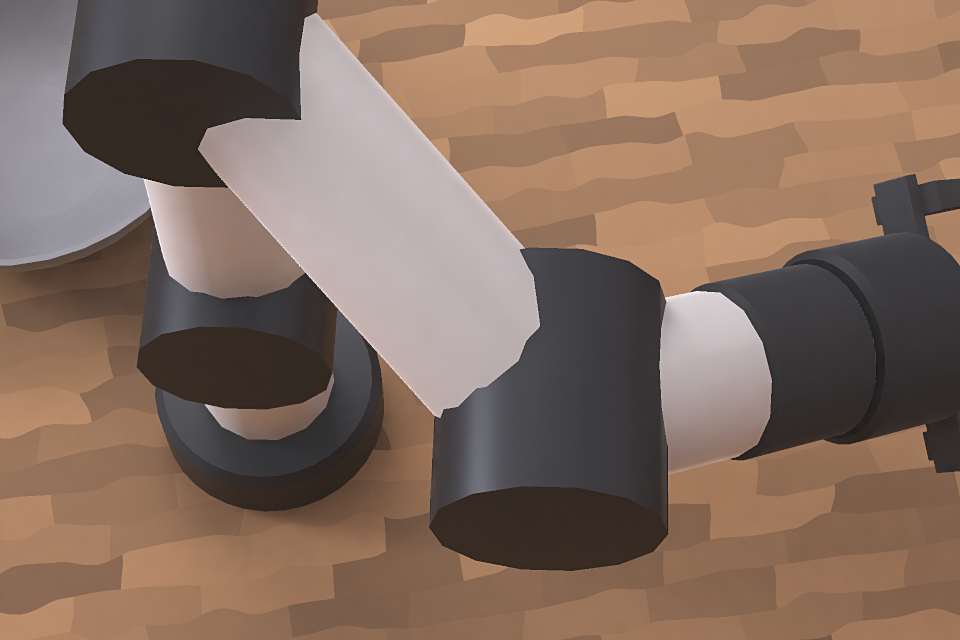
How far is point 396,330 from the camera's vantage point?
656 millimetres

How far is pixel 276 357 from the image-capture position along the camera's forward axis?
79.7cm

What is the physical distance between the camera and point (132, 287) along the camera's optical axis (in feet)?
3.203

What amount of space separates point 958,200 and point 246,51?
28.7 cm

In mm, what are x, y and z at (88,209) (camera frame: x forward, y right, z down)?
(989, -188, -53)

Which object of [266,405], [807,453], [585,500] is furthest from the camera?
[807,453]

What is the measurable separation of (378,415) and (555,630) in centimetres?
12.3

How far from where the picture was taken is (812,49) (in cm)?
103.5

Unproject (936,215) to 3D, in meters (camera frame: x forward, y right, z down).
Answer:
(0.992, 0.220, -0.050)

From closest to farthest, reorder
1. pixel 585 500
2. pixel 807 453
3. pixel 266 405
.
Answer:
pixel 585 500, pixel 266 405, pixel 807 453

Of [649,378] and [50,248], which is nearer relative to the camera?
[649,378]

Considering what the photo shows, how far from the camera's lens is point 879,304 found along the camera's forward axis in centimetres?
71.6

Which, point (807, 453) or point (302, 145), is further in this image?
point (807, 453)

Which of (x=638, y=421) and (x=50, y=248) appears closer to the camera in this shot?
(x=638, y=421)

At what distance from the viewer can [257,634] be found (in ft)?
2.952

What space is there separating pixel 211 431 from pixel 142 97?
11.66 inches

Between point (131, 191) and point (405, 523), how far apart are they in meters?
0.213

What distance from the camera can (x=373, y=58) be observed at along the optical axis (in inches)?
40.69

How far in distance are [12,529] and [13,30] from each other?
259 mm

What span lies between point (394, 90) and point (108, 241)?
17.5 centimetres

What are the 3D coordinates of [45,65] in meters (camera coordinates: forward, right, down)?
(1.025, -0.216, -0.127)

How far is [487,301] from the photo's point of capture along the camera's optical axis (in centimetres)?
65.1

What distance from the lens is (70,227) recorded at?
3.229 feet
